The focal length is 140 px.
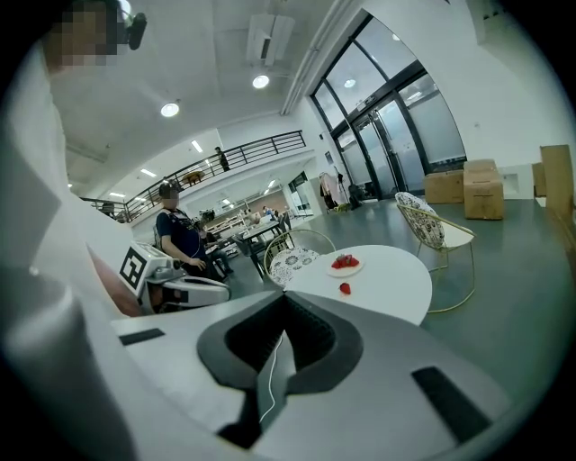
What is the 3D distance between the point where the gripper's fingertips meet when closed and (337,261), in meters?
0.456

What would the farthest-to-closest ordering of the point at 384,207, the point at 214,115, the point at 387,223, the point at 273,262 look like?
1. the point at 214,115
2. the point at 384,207
3. the point at 387,223
4. the point at 273,262

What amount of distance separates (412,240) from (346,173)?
3523mm

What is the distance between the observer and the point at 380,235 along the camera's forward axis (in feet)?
6.803

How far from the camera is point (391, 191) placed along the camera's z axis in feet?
10.474

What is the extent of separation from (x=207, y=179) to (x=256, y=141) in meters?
2.257

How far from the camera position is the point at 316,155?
4.896 m

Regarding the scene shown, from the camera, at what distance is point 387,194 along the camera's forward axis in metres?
3.378

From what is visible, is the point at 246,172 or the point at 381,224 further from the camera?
the point at 246,172

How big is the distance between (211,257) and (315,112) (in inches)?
217.52

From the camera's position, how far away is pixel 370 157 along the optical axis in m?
3.337

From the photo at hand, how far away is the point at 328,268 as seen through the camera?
0.525 m

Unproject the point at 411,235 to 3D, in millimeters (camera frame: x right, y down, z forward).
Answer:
(1842, 114, 1601)

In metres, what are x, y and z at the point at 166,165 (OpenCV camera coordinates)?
(-4.464, -2.323, 3.797)

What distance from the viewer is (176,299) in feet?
0.529

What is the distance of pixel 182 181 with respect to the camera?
4.109 meters

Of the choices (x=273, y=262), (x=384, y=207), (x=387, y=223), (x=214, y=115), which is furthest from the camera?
(x=214, y=115)

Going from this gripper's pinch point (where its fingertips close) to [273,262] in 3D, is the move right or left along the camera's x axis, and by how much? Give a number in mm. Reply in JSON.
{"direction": "left", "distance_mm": 102}

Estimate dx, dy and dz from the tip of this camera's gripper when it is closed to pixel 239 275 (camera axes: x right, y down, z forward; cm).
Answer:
(-100.5, 97.5, 261.8)

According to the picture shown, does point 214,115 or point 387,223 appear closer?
point 387,223

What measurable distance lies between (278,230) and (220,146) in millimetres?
4289

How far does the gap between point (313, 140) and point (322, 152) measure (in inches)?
24.63

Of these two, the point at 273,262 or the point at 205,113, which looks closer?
the point at 273,262

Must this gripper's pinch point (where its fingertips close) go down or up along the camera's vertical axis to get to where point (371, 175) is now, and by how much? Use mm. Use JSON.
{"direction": "up", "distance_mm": 1617}

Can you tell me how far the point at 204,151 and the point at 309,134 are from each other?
398.9 centimetres

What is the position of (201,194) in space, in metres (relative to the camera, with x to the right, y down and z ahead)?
(-2.917, -1.113, 4.097)

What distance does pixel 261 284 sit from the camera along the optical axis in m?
2.072
